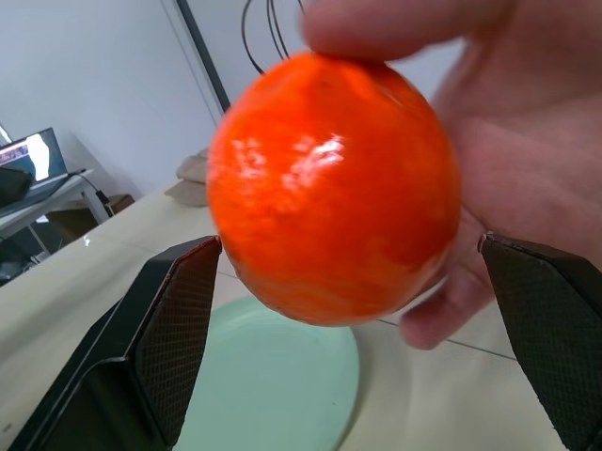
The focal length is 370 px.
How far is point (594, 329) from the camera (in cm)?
6.2
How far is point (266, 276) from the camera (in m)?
0.09
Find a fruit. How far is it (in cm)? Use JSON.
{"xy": [331, 189], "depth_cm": 7.8}
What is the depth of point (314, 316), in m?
0.10
